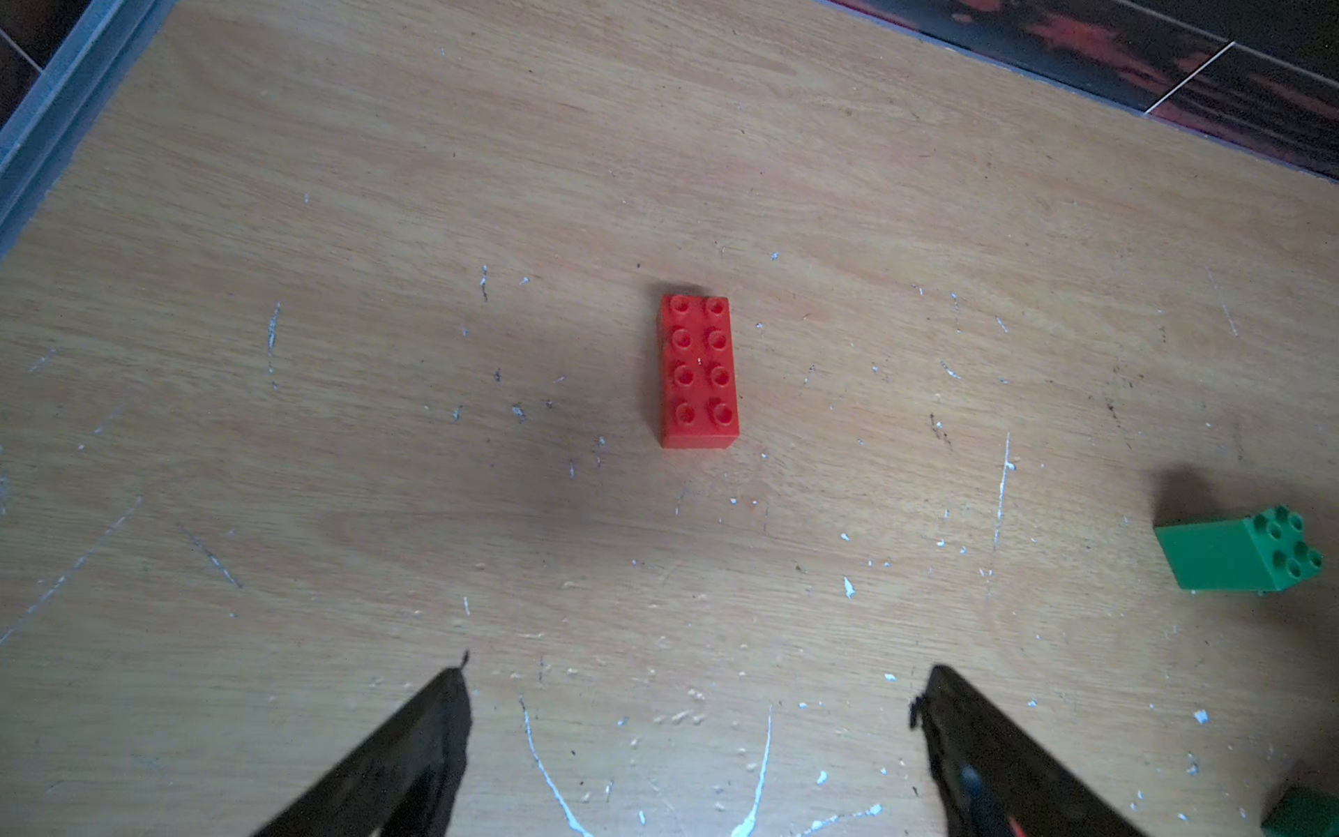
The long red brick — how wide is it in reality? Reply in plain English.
The true width of the long red brick is 0.032 m.
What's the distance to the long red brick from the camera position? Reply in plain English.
The camera sees the long red brick at a depth of 0.209 m.
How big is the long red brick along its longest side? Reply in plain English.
From one end to the other, the long red brick is roughly 0.067 m.
